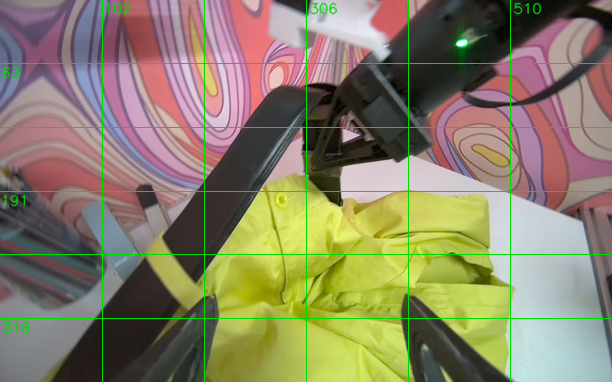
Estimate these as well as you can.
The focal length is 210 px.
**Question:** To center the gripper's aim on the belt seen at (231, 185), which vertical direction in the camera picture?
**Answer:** Up.

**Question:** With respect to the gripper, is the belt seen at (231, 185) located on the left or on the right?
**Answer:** Left.

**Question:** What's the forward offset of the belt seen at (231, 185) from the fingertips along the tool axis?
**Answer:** About 6.2 cm.

